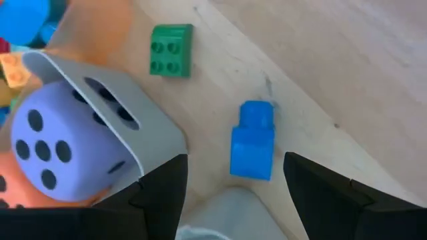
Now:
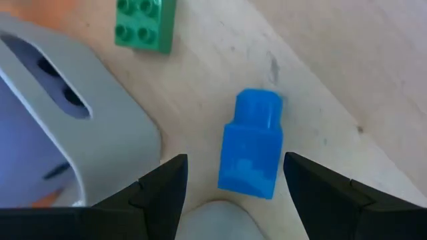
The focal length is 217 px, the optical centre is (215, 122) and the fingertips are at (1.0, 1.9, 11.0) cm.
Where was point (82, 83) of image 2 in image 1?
[131, 105]
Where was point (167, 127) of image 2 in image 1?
[190, 131]
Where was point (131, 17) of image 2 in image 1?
[161, 54]
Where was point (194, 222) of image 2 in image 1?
[215, 205]
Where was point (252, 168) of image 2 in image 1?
[254, 158]
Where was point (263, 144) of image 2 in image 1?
[260, 140]
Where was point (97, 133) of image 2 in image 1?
[145, 138]
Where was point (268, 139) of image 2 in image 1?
[264, 136]
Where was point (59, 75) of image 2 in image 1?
[115, 100]
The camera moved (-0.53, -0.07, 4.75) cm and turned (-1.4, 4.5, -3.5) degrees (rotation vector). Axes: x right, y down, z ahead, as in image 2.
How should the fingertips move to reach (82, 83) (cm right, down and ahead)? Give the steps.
In image 1: (131, 105)
Lens distortion: small
Corrected for the turn = (131, 105) rotated by (1.4, -4.5, 3.5) degrees = (112, 93)
Disparity in x = 112 - 82 = 30 px
Pixels from centre = 112 - 215 = -103 px
Depth = (focal length * move right - pixels from centre * move ahead) / disparity = (217 * (-0.53) - (-103) * 4.75) / 30 = (-115.01 - (-489.25)) / 30 = 374.24 / 30 = 12.5 cm
Right of the camera = (x - centre x) * depth / focal length = (82 - 215) * 12.5 / 217 = -7.7 cm
Down from the camera = (y - centre y) * depth / focal length = (83 - 122) * 12.5 / 217 = -2.2 cm
From the fingertips = (right, down, depth) - fingertips = (-7.7, -2.2, 12.5) - (1.0, 1.9, 11.0) = (-8.7, -4.1, 1.5) cm
Would the fingertips close on that exact spot? no
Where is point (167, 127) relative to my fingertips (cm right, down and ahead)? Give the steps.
In image 1: (190, 131)
Lens distortion: small
Corrected for the turn = (190, 131) rotated by (1.4, -4.5, 3.5) degrees = (172, 124)
Disparity in x = 172 - 167 = 5 px, too small to triangulate
Estimated depth: about 16.0 cm
Right of the camera = (x - centre x) * depth / focal length = (167 - 215) * 16.0 / 217 = -3.5 cm
Down from the camera = (y - centre y) * depth / focal length = (127 - 122) * 16.0 / 217 = 0.4 cm
From the fingertips = (right, down, depth) - fingertips = (-3.5, 0.4, 16.0) - (1.0, 1.9, 11.0) = (-4.5, -1.5, 5.0) cm
Would the fingertips close on that exact spot? no
